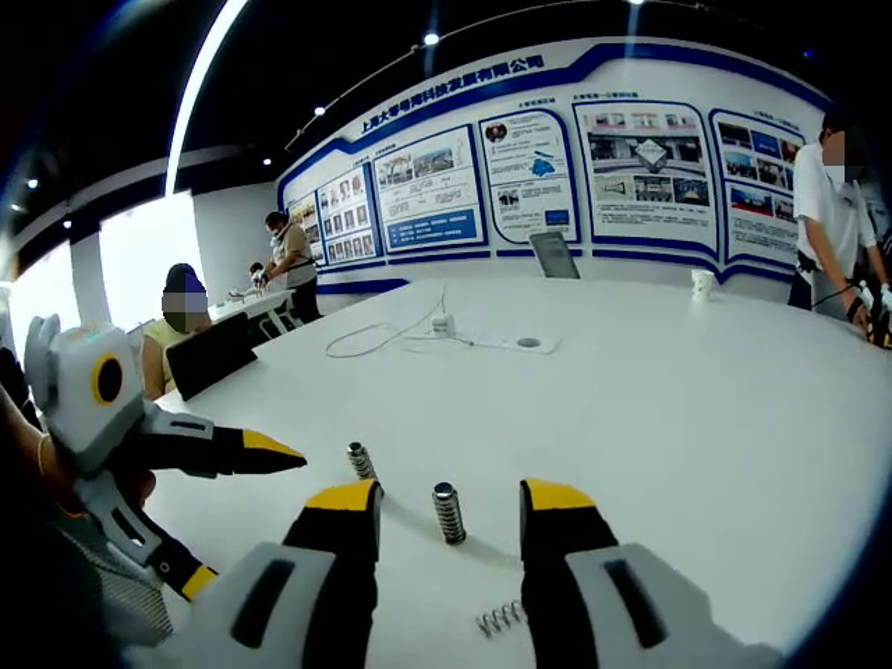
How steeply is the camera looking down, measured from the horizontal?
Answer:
approximately 19 deg
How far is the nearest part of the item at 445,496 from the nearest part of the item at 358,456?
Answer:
approximately 7.0 cm
